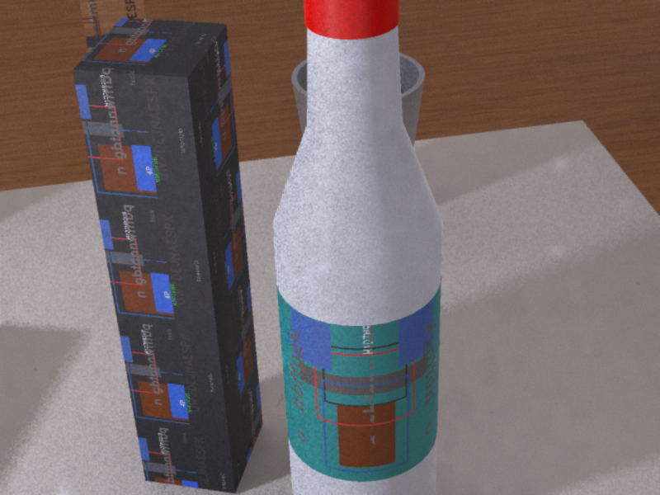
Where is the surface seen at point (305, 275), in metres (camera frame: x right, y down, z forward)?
(-0.008, 0.009, 0.384)

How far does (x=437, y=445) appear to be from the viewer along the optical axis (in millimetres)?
502

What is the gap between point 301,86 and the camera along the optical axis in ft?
2.08

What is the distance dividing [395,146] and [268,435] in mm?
189

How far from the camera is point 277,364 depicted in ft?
1.81

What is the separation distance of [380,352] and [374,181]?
6.4 cm

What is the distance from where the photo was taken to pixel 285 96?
2201 mm

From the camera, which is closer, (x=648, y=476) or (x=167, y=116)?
(x=167, y=116)

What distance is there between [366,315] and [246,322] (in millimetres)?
98

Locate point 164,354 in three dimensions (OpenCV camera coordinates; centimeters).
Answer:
(-6.5, 4.2, 44.4)

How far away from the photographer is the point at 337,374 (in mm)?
402

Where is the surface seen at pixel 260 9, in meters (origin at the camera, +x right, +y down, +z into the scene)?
(-0.159, -0.541, 2.572)

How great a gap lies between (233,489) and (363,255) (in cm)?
15.4

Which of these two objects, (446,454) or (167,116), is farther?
(446,454)

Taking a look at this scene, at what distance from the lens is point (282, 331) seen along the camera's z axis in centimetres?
41.5

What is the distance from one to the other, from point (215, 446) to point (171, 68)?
0.553 feet

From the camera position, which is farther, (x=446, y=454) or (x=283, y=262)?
(x=446, y=454)

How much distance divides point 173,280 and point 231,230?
0.03 m

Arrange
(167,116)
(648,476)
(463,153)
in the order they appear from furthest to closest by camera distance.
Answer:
(463,153)
(648,476)
(167,116)

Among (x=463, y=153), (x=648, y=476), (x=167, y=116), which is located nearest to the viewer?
(x=167, y=116)

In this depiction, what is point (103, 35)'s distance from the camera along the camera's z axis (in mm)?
2203

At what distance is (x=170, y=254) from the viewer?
0.41 m

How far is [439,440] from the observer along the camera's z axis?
0.50 m
